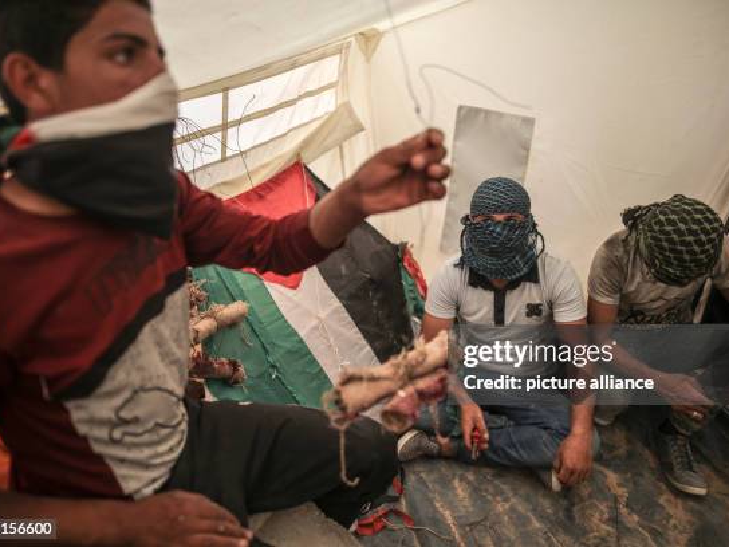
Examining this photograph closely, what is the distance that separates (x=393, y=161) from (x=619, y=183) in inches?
82.6

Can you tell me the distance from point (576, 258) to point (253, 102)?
76.2 inches

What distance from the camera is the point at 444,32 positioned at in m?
2.38

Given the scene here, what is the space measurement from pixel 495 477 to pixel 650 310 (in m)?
0.98

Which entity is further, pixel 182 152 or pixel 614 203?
pixel 614 203

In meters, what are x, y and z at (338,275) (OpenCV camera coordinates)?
(-0.13, 0.01, 2.40)

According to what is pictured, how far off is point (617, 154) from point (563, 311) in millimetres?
1055

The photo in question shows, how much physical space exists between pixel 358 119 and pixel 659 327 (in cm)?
174

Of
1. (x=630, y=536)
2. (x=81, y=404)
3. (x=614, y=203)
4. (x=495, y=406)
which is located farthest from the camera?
(x=614, y=203)

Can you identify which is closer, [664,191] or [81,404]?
[81,404]

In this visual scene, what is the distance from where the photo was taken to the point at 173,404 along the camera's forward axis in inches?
38.4

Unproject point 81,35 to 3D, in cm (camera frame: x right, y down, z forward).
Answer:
(-41, -34, 72)

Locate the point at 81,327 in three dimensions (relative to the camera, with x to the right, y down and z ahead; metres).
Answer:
(-0.43, 0.08, 0.77)

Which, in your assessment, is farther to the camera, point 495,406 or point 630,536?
point 495,406

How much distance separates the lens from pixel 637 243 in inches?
78.5

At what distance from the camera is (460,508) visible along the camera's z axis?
2.01m

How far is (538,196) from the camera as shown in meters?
2.71

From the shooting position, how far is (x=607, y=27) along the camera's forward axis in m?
2.21

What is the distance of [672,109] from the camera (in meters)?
2.33

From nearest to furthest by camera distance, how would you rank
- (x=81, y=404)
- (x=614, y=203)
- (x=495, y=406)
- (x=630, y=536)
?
1. (x=81, y=404)
2. (x=630, y=536)
3. (x=495, y=406)
4. (x=614, y=203)

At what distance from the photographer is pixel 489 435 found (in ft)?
6.98

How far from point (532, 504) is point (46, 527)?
1.78m

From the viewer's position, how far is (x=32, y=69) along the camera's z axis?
73cm
